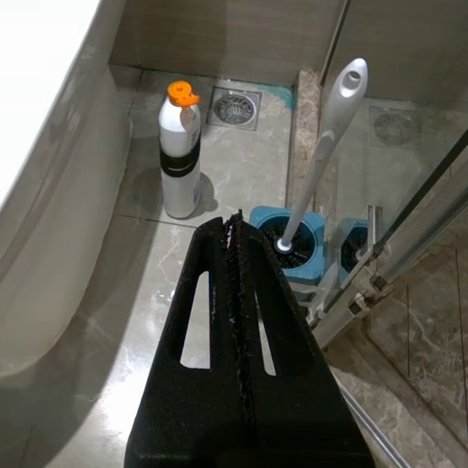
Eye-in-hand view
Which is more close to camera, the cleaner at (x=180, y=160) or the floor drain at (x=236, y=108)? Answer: That would be the cleaner.
